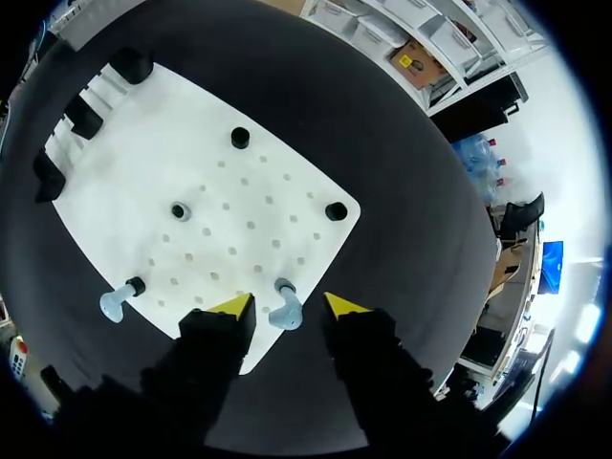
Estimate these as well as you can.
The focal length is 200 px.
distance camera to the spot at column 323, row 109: 0.15 m
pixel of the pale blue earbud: column 284, row 312
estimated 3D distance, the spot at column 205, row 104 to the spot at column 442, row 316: 0.33 m
